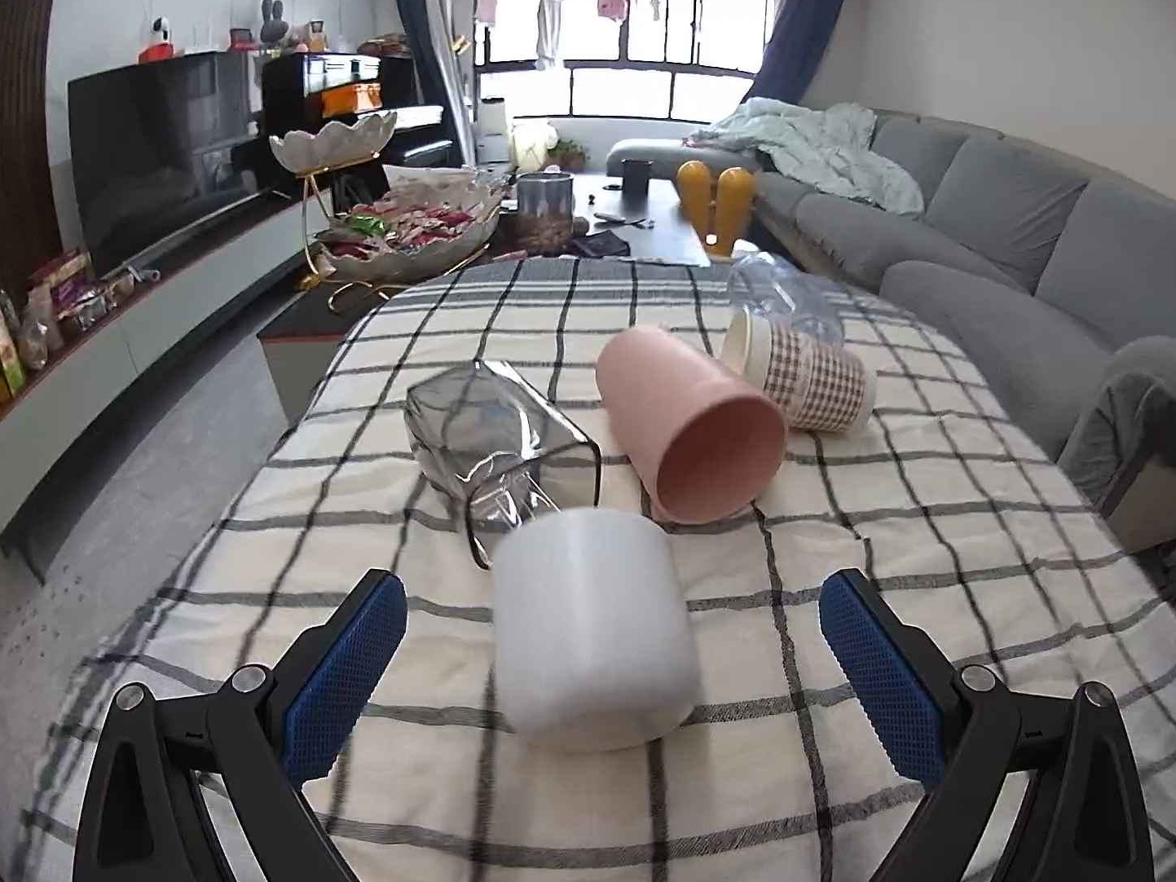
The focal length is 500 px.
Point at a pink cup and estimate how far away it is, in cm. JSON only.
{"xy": [702, 438], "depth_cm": 25.3}
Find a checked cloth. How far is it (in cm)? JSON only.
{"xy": [751, 821], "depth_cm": 12.9}
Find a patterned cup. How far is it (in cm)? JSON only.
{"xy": [820, 383], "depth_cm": 27.4}
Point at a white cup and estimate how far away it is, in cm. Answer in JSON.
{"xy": [598, 667], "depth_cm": 12.2}
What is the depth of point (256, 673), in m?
0.061
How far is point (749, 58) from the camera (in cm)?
354.3
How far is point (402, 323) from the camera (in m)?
0.411
